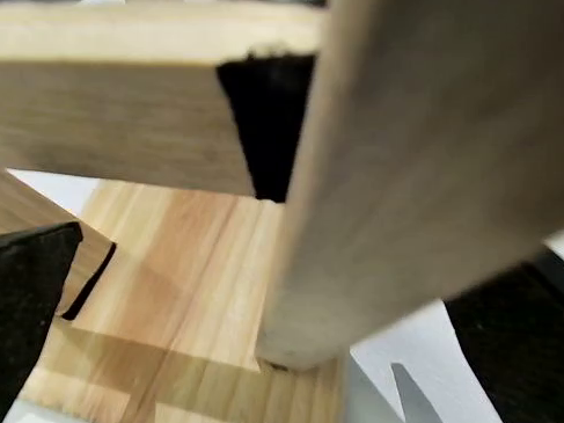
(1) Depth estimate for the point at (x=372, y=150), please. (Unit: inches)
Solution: 1.4 in
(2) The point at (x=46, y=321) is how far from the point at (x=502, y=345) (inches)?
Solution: 4.3 in
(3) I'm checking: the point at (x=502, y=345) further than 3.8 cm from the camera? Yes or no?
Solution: Yes
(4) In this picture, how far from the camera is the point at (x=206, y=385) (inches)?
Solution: 6.0 in
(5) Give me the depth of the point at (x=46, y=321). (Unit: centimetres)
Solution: 9.0 cm
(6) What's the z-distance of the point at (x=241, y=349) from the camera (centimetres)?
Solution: 16.0 cm
